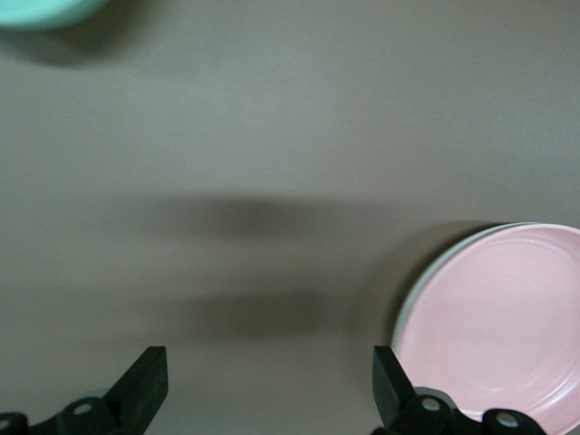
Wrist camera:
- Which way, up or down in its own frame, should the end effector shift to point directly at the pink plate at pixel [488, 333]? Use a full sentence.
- To aim directly at the pink plate at pixel [488, 333], the end effector must shift, in its own frame, down.
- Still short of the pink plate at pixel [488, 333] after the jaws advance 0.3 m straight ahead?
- no
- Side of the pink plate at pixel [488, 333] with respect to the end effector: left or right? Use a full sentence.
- Relative to the end effector, the pink plate at pixel [488, 333] falls on the right.
